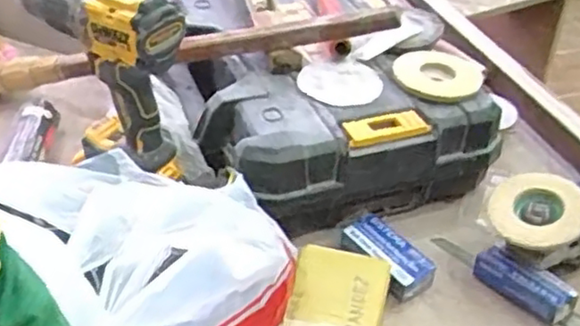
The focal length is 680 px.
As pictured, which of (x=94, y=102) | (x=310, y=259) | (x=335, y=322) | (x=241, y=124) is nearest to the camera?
(x=335, y=322)

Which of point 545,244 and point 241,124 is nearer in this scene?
point 545,244

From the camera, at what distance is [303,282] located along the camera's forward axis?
624 mm

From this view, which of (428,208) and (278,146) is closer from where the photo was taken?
(278,146)

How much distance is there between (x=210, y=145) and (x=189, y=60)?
13.0 centimetres

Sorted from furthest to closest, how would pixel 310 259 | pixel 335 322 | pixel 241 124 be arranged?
pixel 241 124, pixel 310 259, pixel 335 322

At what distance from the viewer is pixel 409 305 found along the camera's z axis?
0.675 metres

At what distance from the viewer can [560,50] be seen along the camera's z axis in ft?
6.487

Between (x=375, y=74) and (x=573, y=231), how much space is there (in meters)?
0.288

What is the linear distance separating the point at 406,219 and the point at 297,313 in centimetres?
23.7

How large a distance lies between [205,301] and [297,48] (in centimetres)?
38.5

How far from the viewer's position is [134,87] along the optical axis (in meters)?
0.671

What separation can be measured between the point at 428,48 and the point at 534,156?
0.727 ft

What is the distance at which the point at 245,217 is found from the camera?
593 millimetres

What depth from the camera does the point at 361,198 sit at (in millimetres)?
741

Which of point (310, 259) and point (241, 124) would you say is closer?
point (310, 259)

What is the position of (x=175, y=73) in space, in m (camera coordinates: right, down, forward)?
(-0.141, -0.110, 0.848)

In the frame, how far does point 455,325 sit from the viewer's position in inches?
26.17

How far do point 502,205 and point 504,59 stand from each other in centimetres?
45.8

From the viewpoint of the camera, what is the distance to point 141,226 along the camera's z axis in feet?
1.846

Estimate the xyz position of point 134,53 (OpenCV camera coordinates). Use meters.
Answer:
(-0.140, -0.099, 0.621)

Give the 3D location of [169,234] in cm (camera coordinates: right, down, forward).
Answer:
(-9.4, 5.6, 54.7)

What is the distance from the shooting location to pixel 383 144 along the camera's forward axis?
27.76 inches
